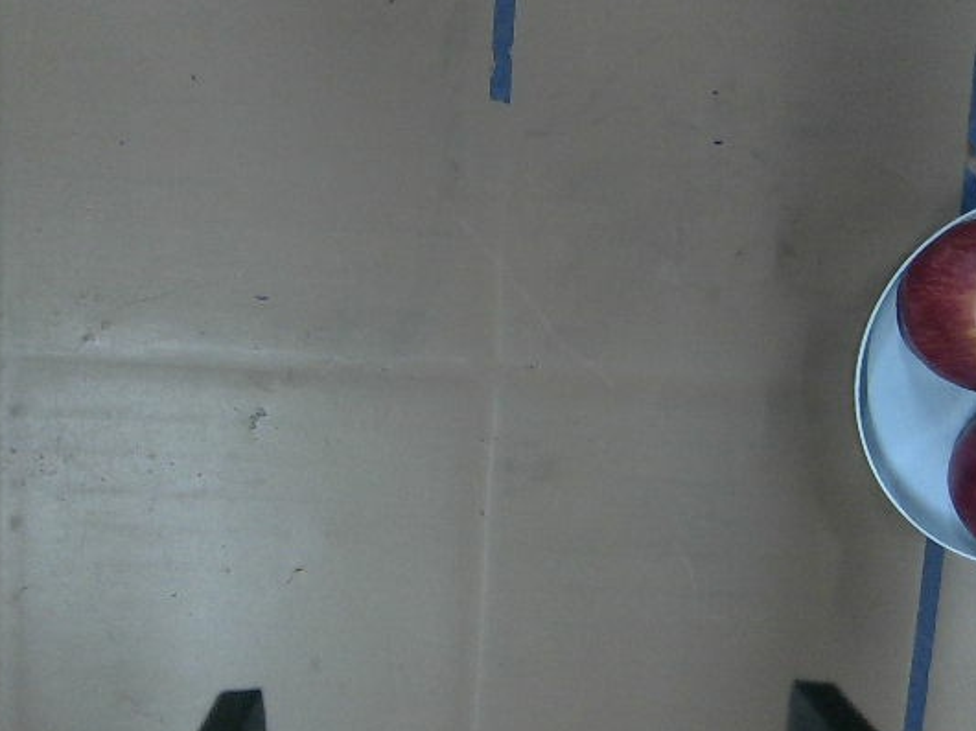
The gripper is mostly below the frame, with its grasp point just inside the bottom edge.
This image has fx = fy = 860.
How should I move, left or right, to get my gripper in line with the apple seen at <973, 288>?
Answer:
right
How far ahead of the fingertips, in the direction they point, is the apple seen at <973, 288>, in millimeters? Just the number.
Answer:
205
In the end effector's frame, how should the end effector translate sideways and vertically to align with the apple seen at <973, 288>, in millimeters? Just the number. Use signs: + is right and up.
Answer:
[200, 84]
